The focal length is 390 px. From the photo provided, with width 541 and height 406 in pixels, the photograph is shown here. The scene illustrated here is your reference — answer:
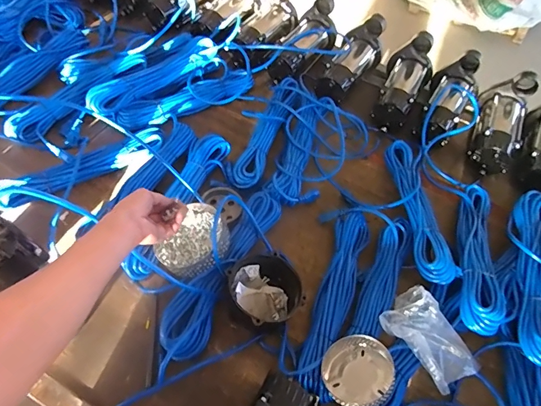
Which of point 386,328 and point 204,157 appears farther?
point 204,157

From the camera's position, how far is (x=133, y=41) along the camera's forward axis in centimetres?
105.5

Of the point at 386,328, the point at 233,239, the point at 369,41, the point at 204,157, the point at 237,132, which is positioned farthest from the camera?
the point at 369,41

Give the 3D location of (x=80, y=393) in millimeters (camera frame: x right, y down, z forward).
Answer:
(-304, 304, 629)

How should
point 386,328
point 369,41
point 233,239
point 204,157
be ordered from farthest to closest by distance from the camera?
1. point 369,41
2. point 204,157
3. point 233,239
4. point 386,328

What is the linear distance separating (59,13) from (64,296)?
1.012 metres

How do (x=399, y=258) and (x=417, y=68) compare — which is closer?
(x=399, y=258)

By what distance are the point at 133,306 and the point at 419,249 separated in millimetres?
547

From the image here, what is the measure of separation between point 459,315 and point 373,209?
9.95 inches

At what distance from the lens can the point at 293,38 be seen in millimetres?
1083

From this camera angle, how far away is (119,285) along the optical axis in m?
0.733

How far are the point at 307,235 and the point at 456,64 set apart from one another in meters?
0.630

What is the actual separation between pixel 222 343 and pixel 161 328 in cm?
11.4

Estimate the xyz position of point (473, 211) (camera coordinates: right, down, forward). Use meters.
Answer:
(0.439, 0.019, 0.850)

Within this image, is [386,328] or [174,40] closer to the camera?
[386,328]

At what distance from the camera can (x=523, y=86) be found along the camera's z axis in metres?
0.999

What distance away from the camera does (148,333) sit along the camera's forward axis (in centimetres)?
68.7

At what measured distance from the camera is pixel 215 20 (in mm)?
1127

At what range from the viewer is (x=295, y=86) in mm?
1027

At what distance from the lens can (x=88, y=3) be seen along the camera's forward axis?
124.0cm

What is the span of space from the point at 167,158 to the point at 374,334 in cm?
55.1

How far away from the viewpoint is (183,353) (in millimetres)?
645

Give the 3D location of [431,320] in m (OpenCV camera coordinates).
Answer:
(0.282, 0.205, 0.688)
